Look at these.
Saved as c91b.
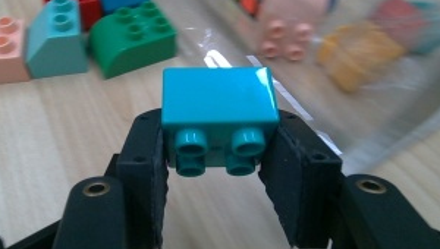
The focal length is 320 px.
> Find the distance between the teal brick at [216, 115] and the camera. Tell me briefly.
Somewhere near 7.5 cm.
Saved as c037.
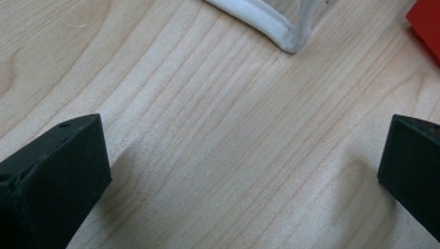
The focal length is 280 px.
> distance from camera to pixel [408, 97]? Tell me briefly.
10.9 cm.
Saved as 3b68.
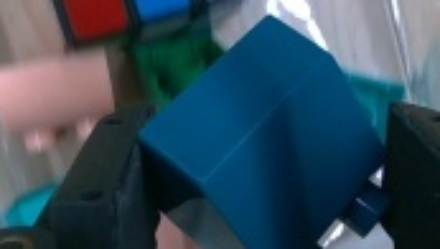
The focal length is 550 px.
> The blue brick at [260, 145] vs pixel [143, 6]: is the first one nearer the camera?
yep
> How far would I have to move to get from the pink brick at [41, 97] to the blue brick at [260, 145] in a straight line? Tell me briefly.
Somewhere around 9.1 cm.
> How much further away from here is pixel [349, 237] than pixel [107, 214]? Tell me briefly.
I'd say 15.7 cm.
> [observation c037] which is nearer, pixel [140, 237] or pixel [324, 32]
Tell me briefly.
That would be pixel [140, 237].
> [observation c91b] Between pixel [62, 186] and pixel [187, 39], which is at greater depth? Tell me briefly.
That's pixel [187, 39].
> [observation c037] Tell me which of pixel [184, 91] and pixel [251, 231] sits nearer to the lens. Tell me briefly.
Pixel [251, 231].
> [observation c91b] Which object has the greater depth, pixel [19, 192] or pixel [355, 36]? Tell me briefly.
It would be pixel [355, 36].
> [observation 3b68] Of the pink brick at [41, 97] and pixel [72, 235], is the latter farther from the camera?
nope
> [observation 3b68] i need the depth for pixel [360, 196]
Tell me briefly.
Around 9.3 cm.
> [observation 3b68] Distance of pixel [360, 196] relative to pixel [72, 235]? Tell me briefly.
Close to 4.9 cm.
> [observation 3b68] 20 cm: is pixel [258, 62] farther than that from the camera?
nope
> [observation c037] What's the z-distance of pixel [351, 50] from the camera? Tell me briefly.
Looks like 11.8 cm.
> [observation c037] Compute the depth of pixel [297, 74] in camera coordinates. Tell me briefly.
Close to 11.3 cm.
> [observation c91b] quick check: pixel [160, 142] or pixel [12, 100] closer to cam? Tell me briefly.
Pixel [160, 142] is closest.
